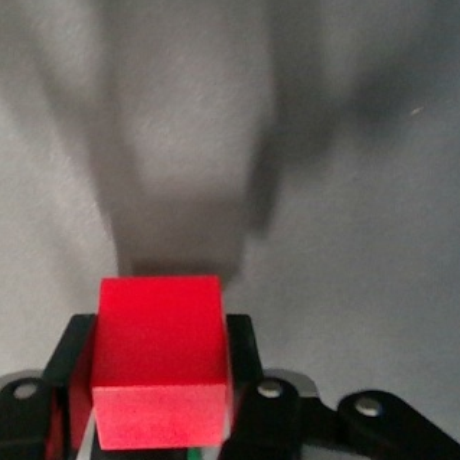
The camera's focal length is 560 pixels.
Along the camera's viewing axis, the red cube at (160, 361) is 13.8 cm out.
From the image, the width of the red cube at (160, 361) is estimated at 3.3 cm.
